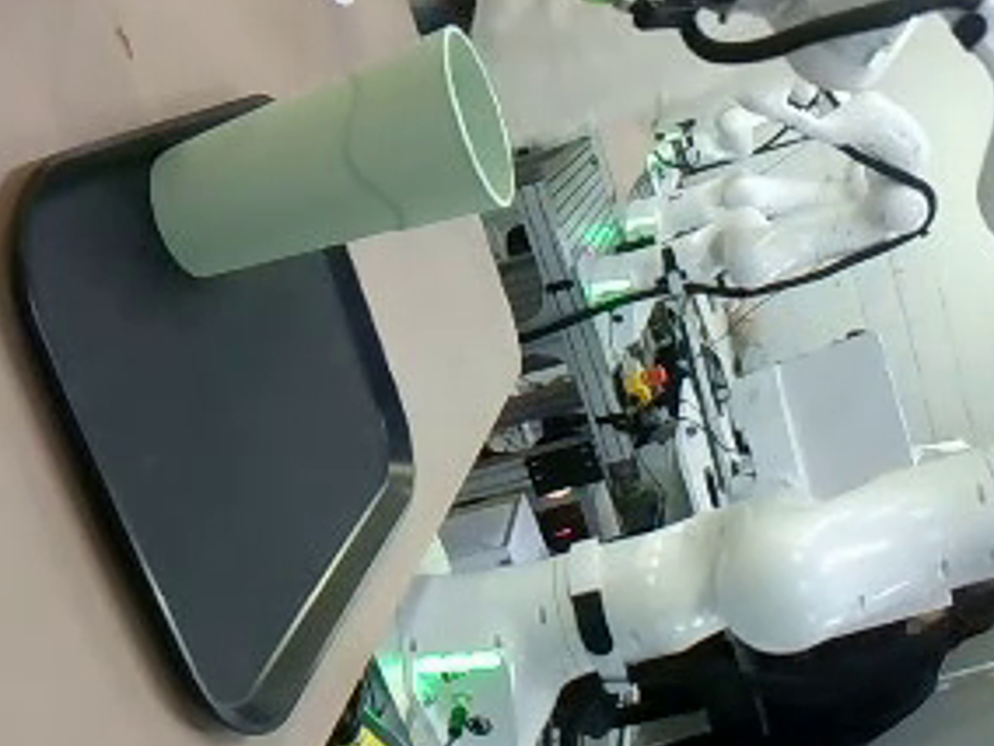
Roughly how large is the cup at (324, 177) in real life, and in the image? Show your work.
Actual size ≈ 17.0 cm
Opposite edges: (166, 241), (498, 108)
Size in the image = √((498 − 166)² + (241 − 108)²) = 358 px
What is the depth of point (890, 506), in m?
1.012
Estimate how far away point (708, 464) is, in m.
2.768
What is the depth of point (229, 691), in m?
0.530
